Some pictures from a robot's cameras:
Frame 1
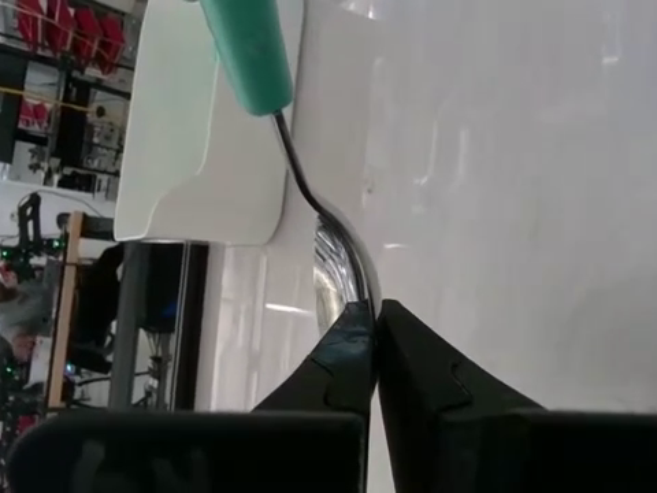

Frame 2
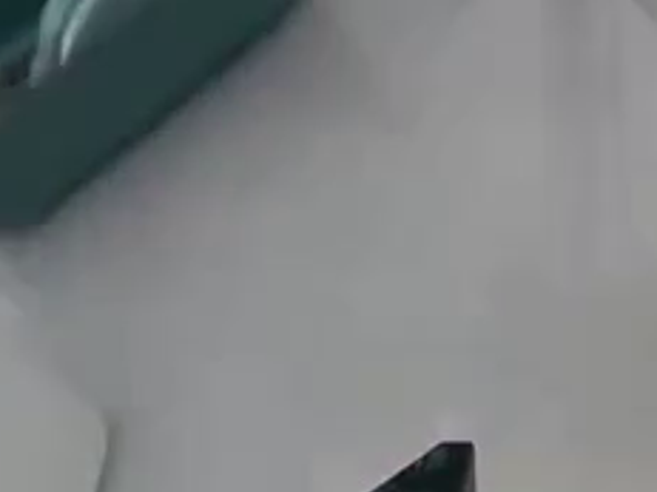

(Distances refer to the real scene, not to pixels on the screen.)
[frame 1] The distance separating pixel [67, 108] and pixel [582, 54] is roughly 296 cm.
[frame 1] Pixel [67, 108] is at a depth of 253 cm.
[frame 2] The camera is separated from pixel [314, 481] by 27 cm.
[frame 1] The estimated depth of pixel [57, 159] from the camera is 253 cm.
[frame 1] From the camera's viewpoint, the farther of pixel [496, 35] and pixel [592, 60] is pixel [496, 35].
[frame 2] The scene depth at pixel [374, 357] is 29 cm.
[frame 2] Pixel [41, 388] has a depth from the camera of 29 cm.
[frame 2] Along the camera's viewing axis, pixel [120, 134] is 38 cm out.
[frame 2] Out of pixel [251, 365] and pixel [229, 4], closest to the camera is pixel [251, 365].
